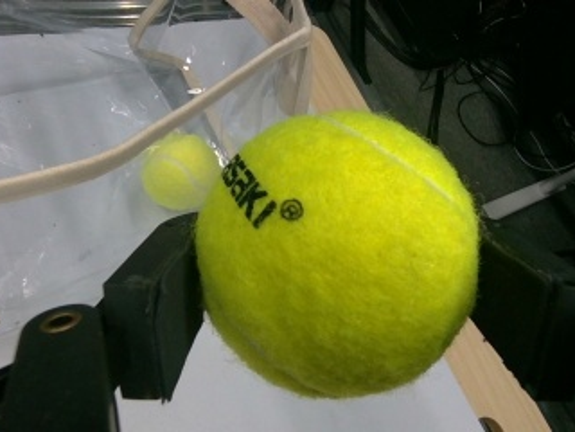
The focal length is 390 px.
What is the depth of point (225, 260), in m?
0.08
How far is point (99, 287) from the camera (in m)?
0.31
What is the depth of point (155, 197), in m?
0.32
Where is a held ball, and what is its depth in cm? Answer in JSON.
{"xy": [336, 251], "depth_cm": 6.9}
